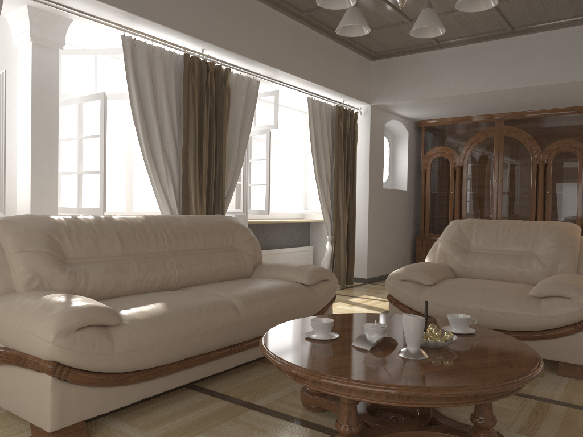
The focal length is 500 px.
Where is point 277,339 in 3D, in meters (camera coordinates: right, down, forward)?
(-0.06, 0.52, 2.16)

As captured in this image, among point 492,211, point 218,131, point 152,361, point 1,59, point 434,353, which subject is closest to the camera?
point 434,353

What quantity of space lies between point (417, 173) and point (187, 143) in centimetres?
457

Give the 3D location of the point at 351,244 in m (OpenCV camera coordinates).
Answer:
(0.75, 0.33, 6.33)

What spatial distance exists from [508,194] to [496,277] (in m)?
3.60

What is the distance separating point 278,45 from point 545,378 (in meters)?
3.63

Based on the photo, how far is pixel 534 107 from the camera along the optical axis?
644 cm

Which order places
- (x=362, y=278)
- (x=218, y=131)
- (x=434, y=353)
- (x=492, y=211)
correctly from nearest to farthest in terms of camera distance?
(x=434, y=353)
(x=218, y=131)
(x=362, y=278)
(x=492, y=211)

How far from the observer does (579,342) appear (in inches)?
115

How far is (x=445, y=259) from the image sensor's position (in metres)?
3.90

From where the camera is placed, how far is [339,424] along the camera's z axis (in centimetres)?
187

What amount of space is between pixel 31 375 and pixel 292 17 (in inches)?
163

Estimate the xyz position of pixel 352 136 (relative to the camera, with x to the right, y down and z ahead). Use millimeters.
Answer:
(770, -1027, 6349)

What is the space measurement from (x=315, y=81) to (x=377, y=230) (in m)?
2.27

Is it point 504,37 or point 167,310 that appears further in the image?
point 504,37

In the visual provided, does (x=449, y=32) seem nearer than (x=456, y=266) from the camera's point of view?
No

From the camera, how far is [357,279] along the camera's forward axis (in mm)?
6607

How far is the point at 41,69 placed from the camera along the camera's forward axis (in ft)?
11.7

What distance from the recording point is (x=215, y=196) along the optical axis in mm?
4426

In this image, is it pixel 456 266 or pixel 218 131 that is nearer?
pixel 456 266

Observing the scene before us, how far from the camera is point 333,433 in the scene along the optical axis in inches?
84.6

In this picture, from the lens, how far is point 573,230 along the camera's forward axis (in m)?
3.57

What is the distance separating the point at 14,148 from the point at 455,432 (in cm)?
354
